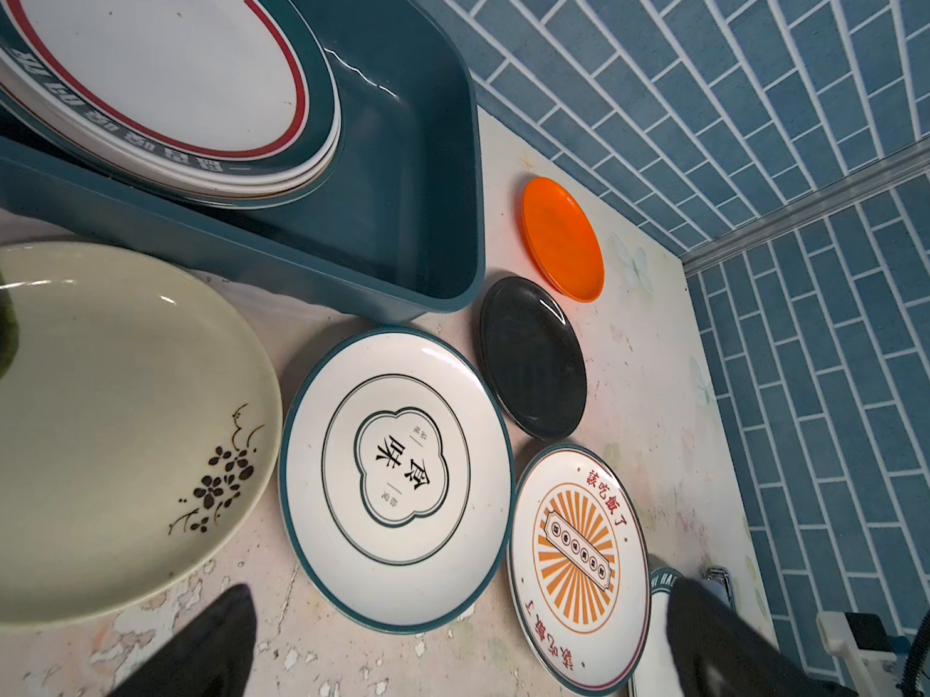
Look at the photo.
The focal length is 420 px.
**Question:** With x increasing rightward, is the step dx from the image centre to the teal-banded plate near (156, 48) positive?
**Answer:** No

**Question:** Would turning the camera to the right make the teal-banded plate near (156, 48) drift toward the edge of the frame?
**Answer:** Yes

